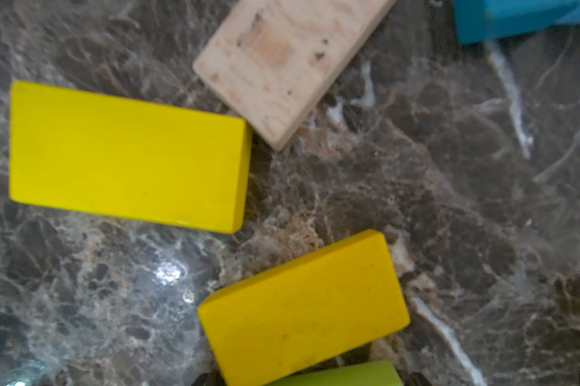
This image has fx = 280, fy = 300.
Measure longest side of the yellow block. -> 0.059 meters
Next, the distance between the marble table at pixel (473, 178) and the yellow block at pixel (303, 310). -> 0.071 meters
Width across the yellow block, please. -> 0.031 meters
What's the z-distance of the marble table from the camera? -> 0.094 meters
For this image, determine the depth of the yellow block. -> 0.083 meters
